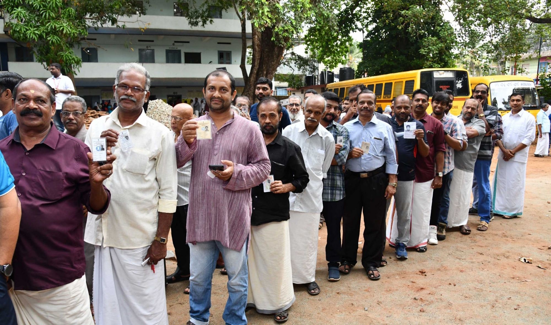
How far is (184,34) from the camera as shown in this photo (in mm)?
27828

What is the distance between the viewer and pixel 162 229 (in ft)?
9.61

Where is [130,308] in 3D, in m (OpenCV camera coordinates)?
(-1.02, 1.03, 2.91)

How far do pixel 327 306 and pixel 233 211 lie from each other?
1.66 m

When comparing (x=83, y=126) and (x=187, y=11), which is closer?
(x=83, y=126)

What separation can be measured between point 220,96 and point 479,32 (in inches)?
704

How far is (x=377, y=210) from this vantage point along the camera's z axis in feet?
15.8

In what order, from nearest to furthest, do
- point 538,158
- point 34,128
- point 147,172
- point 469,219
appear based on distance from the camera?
point 34,128, point 147,172, point 469,219, point 538,158

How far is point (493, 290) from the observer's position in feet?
14.7

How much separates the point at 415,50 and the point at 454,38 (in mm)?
7033

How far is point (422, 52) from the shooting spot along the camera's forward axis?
19.1 meters

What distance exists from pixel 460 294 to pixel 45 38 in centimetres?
1418

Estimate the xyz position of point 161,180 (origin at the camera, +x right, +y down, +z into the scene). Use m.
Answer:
(-0.80, 0.13, 2.93)

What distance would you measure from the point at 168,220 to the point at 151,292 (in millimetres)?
523

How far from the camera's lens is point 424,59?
23.3 m

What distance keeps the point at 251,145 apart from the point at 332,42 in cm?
2094

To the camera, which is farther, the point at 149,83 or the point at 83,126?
the point at 83,126

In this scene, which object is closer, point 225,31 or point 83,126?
point 83,126

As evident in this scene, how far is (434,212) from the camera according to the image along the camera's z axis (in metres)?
6.16

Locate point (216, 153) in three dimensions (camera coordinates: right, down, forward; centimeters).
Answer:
(-46, -7, 320)

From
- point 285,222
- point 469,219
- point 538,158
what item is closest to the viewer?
point 285,222

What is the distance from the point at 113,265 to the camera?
2.89 metres

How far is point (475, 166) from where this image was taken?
712 centimetres
